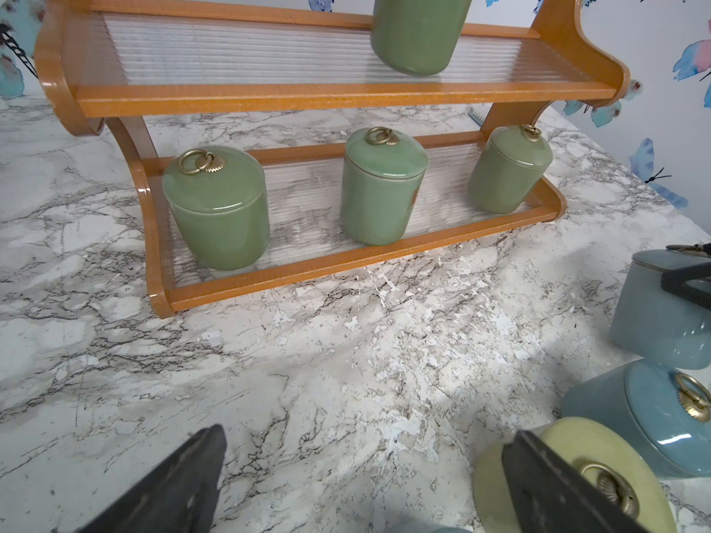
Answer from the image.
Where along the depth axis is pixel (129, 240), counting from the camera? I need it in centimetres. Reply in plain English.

Measured from the camera, pixel (129, 240) is 30.7 centimetres away.

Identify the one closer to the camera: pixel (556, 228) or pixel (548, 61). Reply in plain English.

Comparing how far pixel (556, 228) and pixel (548, 61) are from the camera, the nearer is pixel (548, 61).

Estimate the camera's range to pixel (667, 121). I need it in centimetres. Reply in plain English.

The z-distance from the camera to pixel (667, 121) is 54.3 centimetres.

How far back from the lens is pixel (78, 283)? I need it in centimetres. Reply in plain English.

From where the picture was taken, pixel (78, 283) is about 27.5 centimetres away.

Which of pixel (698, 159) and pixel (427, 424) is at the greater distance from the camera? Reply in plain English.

From the camera's viewpoint, the farther of pixel (698, 159) and pixel (427, 424) is pixel (698, 159).

